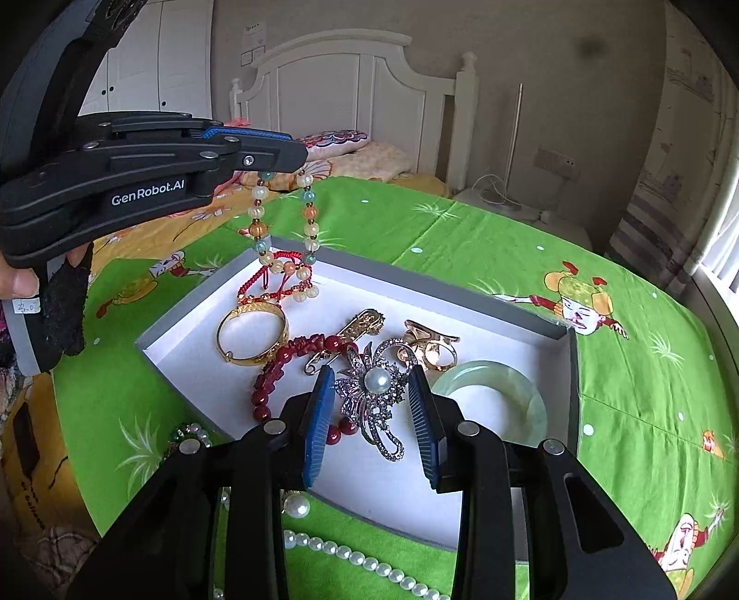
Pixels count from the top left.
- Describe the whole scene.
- A shallow grey-edged tray holding several pieces of jewellery sits on a bright green cloth with cartoon figures. Two black grippers are in view, one reaching in from the left with a string of colourful beads and the other in the foreground over a silvery flower-shaped piece. Behind them is a bedroom with a white headboard, pillows and a patterned curtain.
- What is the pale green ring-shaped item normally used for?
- It is a bangle, worn around the wrist as jewellery.
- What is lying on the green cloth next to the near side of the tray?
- A string of white pearl-like beads
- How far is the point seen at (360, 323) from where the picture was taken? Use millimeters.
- 211 mm
